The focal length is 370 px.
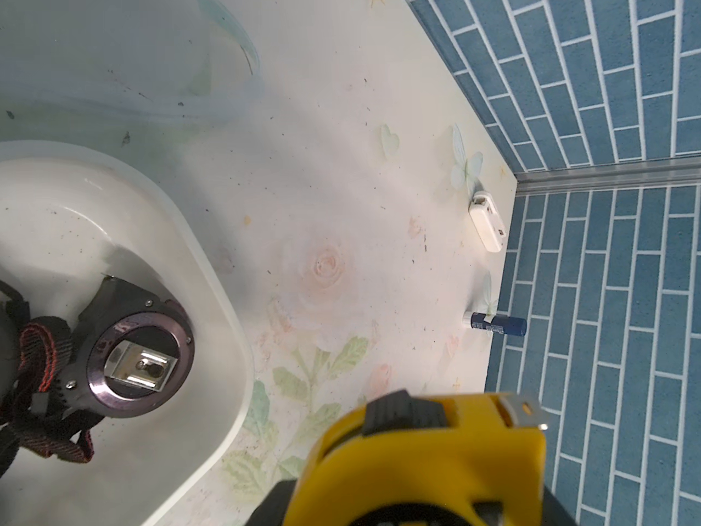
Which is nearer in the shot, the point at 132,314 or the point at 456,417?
the point at 456,417

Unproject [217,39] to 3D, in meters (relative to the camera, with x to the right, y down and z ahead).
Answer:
(-0.089, -0.144, 0.279)

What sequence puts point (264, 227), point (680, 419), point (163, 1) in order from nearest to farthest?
point (163, 1), point (264, 227), point (680, 419)

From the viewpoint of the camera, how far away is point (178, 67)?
0.26m

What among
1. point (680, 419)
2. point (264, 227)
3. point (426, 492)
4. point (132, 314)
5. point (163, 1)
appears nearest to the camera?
point (426, 492)

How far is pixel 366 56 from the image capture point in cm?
38.5

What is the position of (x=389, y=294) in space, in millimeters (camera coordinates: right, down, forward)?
(49, 36, 437)

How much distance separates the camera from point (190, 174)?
0.27 metres

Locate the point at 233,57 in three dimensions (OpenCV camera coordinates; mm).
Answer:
(-81, -137, 287)

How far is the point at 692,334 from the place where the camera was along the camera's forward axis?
1.587 feet

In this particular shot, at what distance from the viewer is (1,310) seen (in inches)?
7.48

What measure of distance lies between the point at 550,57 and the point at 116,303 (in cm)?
54.0

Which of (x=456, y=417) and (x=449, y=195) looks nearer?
(x=456, y=417)

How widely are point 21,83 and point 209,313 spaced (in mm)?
137

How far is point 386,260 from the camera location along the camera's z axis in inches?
16.88

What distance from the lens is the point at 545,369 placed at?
61.6 centimetres

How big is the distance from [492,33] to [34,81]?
464 millimetres

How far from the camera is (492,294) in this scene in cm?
65.5

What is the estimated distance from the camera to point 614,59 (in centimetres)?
43.5

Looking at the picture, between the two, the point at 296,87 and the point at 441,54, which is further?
the point at 441,54

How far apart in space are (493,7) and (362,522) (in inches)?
20.46

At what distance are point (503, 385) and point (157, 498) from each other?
610 millimetres

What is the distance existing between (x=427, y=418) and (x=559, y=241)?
689mm
